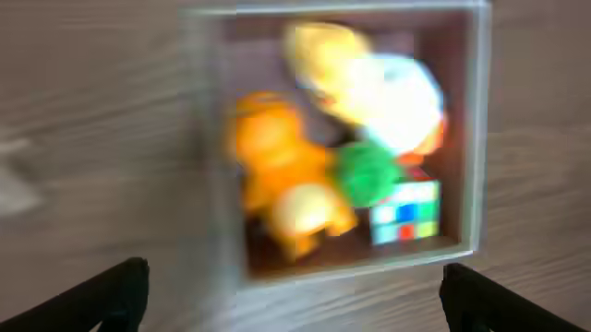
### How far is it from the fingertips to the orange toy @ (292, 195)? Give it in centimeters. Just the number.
15.0

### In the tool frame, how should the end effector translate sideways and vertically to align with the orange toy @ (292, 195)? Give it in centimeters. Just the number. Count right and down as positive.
(-0.3, 5.6)

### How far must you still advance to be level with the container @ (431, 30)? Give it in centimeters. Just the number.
21.1

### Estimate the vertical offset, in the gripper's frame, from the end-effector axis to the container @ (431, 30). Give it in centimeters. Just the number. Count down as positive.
-6.5

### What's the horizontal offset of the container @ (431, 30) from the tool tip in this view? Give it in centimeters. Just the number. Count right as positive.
11.6

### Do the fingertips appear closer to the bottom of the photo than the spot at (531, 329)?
no

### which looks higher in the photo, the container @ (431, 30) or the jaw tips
the container @ (431, 30)

